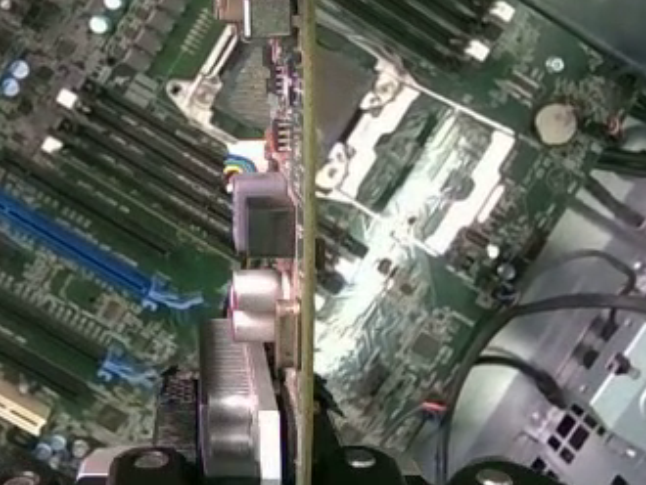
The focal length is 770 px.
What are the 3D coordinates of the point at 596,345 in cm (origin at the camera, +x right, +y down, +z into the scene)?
(13.4, 5.0, 41.3)

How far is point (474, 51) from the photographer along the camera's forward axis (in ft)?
1.144

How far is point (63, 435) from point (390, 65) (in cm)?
23.6

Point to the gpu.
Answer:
(300, 202)

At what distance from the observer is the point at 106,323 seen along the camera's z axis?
14.31 inches

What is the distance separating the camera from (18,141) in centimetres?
33.9

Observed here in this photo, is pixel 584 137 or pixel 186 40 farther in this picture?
pixel 584 137

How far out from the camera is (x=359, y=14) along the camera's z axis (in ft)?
1.152

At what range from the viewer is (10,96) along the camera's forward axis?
334 millimetres

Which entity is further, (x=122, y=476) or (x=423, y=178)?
(x=423, y=178)

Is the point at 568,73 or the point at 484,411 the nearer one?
the point at 568,73

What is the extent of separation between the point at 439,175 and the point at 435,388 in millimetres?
106

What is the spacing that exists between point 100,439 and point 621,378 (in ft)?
0.762

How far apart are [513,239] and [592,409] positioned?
9.1cm

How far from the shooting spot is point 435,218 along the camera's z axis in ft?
1.235

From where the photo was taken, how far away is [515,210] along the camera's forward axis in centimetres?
38.3

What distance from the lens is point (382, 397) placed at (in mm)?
394

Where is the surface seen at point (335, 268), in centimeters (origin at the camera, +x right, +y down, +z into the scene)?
(0.5, 1.2, 36.6)
